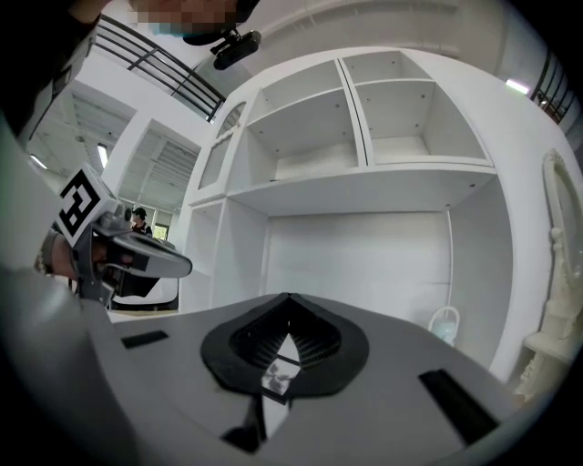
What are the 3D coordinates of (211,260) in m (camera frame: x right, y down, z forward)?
(-0.397, 0.163, 0.619)

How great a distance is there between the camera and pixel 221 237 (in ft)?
1.318

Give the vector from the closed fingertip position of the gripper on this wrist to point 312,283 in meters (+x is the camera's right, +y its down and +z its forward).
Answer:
(0.087, 0.155, 0.384)

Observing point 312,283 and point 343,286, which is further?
point 312,283

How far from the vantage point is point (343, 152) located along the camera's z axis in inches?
20.01

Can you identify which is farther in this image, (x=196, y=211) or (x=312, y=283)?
(x=196, y=211)

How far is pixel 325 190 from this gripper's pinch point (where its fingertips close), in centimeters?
27.4

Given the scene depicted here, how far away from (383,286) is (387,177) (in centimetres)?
34.0

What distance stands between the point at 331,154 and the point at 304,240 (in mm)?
386

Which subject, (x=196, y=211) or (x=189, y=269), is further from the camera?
(x=196, y=211)

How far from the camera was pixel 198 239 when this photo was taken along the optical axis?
56.1 cm

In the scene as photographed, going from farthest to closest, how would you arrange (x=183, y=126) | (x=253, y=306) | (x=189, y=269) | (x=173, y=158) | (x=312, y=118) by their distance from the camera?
(x=173, y=158) > (x=183, y=126) > (x=312, y=118) > (x=189, y=269) > (x=253, y=306)

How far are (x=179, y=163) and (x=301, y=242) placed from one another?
2976mm

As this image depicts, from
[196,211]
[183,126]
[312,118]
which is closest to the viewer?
[312,118]

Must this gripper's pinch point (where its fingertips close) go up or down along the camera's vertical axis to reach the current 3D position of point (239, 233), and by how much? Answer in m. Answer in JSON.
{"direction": "up", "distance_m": 0.035}

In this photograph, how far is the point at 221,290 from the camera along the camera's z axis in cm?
38.9

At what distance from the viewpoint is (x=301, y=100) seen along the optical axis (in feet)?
1.159

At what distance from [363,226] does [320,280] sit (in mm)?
251

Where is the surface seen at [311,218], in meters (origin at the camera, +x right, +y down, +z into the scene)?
(0.079, -0.038, 0.549)

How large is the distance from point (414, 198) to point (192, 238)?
2.663 ft

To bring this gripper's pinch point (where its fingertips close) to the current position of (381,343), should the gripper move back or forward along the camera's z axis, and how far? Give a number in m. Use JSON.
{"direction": "back", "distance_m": 0.068}

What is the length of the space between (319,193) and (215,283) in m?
0.400

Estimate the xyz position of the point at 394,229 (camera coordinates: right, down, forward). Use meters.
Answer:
(0.343, 0.005, 0.393)

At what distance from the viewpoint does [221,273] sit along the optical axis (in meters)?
0.396

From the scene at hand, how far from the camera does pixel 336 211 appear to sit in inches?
18.25

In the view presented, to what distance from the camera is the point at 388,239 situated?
0.398 metres

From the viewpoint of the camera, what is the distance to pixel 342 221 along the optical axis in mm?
487
